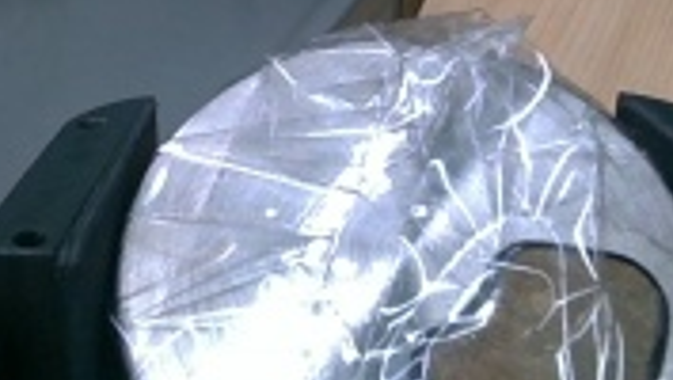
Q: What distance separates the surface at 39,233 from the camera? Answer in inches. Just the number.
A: 2.9
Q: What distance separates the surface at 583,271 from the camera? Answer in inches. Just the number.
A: 3.1
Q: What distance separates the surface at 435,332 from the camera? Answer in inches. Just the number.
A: 3.0
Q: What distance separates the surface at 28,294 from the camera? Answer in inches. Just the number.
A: 2.8
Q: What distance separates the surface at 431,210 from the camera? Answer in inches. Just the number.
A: 3.1
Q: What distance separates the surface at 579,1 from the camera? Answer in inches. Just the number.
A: 20.4
